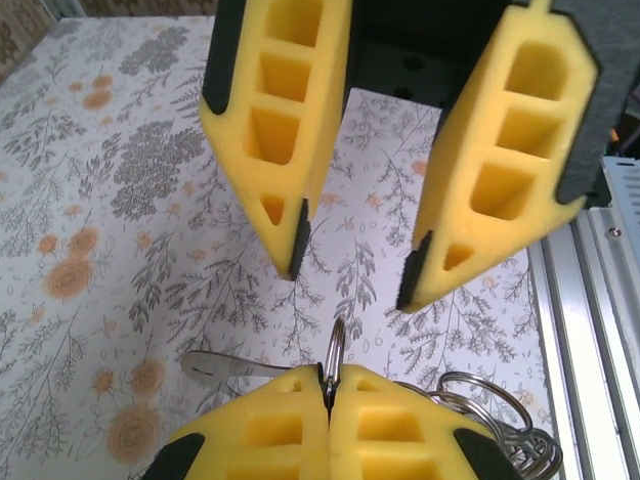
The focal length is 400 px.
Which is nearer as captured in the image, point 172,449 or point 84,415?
point 172,449

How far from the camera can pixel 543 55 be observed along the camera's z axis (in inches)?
3.04

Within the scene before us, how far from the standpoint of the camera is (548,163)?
76 millimetres

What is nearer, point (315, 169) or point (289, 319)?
point (315, 169)

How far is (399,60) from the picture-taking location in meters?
0.122

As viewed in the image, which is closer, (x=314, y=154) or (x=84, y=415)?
(x=314, y=154)

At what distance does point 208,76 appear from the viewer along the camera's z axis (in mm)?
81

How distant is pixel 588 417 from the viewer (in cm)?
28.3

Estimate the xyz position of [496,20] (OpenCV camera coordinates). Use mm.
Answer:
(36, -45, 82)

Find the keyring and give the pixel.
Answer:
(337,348)

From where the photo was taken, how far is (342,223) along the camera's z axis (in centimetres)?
39.5

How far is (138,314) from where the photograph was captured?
0.360 m

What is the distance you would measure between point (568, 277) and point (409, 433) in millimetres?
339

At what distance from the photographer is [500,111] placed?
7.6 centimetres

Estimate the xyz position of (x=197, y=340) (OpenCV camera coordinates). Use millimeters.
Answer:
(-106, 86, 342)

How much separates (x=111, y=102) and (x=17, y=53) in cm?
25.4

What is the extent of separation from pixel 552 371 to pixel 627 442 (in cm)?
6.1

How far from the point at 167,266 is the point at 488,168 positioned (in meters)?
0.359
